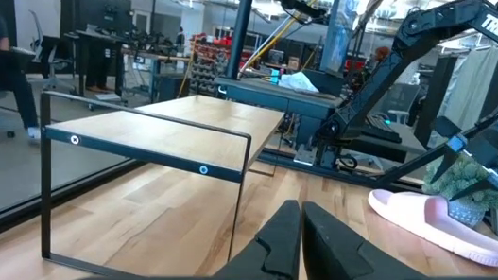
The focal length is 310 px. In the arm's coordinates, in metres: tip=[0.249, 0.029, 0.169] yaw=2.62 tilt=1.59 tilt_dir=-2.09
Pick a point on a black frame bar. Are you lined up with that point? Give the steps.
Black frame bar: pixel (50, 133)
Where the gripper would land if lowered straight down: below the image
Gap right in the image ≈ -0.219 m
Gap up in the image ≈ 0.189 m
Image right, in the arm's axes = (cos(yaw), sin(yaw)) = (cos(2.62), sin(2.62)) = (-0.867, 0.498)
Image up, in the arm's axes = (-sin(yaw), cos(yaw)) = (-0.498, -0.867)
Move = gap right × image right + gap up × image up = -0.219 × (-0.867, 0.498) + 0.189 × (-0.498, -0.867) = (0.096, -0.273) m
Goal = tip + move = (0.249, 0.029) + (0.096, -0.273) = (0.345, -0.244) m
Distance to move = √(0.096² + (-0.273)²) = 0.289 m
Lined up (within 0.02 m)? 0.289 ≥ 0.02, so no
